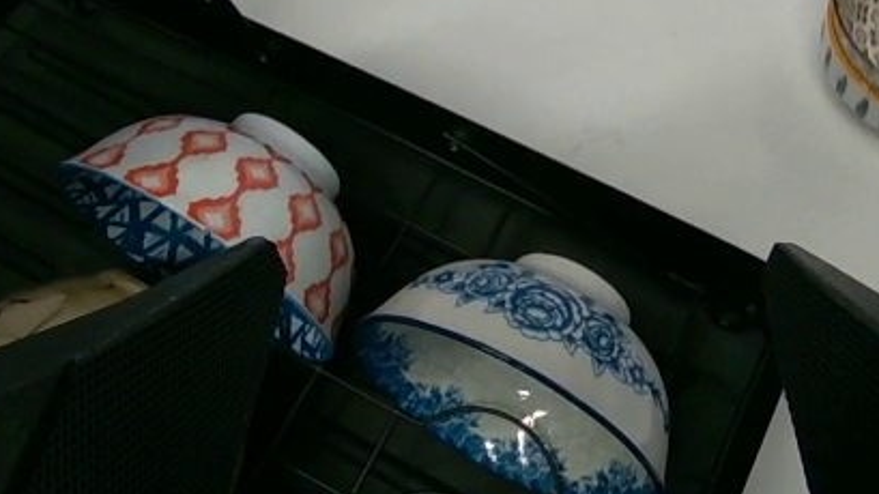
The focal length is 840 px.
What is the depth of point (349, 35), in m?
0.474
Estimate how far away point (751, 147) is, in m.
0.450
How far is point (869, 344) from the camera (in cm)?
10.0
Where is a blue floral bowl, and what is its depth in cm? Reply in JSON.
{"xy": [521, 361], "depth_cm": 23.9}
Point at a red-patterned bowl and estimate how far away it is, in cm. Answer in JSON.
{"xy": [177, 190], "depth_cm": 26.3}
